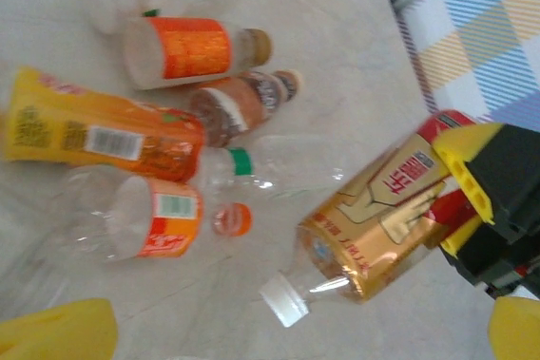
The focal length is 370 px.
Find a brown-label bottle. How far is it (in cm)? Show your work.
Position in the image: (242, 104)
Edge pixels: (236, 76), (260, 124)
Apparent size = √((260 - 236)² + (124 - 76)²) = 54 px
Real size ≈ 4.9 cm
Distance = focal length × real size / apparent size = 370 × 4.9 / 54 = 33.6 cm
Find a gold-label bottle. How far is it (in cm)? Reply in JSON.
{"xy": [371, 225], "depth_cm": 22.1}
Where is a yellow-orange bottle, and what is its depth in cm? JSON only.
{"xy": [86, 133], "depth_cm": 24.3}
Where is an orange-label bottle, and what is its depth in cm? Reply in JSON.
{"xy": [181, 50], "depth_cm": 30.7}
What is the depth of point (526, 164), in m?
0.206
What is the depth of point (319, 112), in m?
0.490
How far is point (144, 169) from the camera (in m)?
0.272
